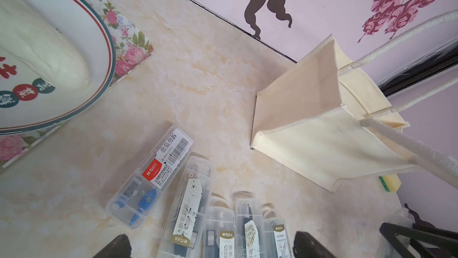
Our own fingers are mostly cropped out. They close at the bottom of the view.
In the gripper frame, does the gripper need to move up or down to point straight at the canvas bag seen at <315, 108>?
up

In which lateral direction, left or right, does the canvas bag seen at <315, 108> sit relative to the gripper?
right

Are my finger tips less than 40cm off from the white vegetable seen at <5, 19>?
Yes

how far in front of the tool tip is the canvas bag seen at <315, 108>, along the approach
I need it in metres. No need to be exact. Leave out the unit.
0.16

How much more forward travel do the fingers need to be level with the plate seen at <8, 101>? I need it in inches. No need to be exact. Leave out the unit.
4

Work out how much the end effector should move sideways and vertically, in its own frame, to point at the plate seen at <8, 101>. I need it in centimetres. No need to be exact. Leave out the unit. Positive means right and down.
-19, -5

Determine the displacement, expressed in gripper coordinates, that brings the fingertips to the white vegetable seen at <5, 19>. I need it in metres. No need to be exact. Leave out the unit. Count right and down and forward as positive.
-0.18, -0.11, 0.12

